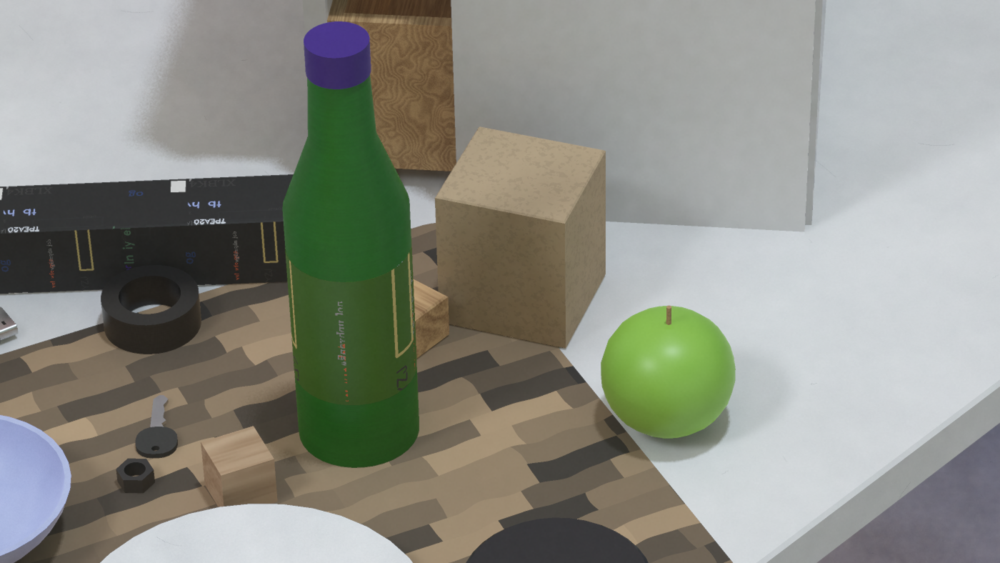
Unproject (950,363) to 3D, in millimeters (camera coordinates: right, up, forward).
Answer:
(228, -41, 1679)

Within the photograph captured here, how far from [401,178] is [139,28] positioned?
219mm

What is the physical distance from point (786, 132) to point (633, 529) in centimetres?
25.9

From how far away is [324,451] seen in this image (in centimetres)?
162.3

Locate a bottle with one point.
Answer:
[349,267]

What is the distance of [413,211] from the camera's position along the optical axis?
1.790 meters

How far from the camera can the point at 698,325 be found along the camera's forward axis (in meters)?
1.613

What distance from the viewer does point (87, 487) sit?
161.6 centimetres

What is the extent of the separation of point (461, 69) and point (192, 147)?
0.624 ft

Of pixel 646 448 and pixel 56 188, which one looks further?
pixel 56 188

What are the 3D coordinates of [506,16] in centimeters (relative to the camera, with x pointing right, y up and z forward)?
(0.3, 13.6, 170.6)

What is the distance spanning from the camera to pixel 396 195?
1.549 m

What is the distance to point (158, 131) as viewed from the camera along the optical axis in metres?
1.854

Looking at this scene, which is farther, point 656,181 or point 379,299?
point 656,181

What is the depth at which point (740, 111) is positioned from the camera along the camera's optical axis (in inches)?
67.95

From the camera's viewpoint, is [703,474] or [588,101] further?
[588,101]

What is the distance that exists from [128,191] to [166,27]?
222mm

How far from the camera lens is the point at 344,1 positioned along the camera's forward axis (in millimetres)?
1760
